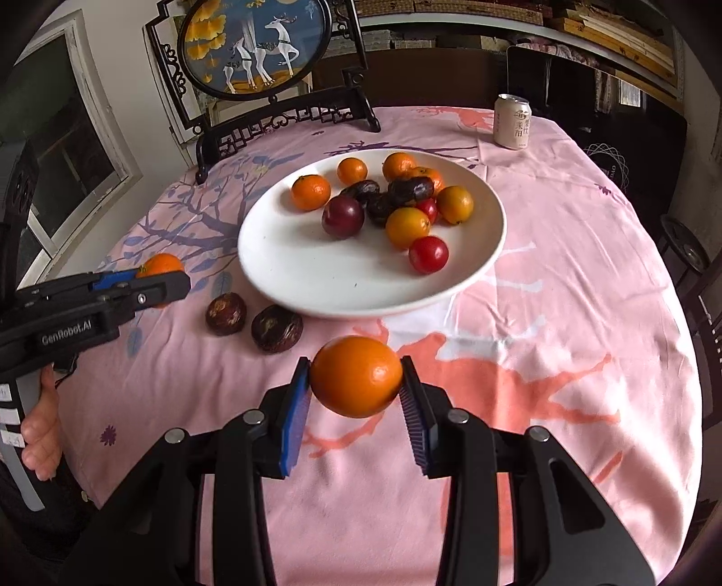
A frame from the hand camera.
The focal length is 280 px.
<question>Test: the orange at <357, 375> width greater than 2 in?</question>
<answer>nope</answer>
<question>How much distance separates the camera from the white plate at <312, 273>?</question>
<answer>9.5 in</answer>
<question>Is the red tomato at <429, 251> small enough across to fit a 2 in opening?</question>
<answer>yep</answer>
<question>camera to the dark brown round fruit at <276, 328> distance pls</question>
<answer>7.8 in</answer>
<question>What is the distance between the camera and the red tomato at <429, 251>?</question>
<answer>8.0 in</answer>
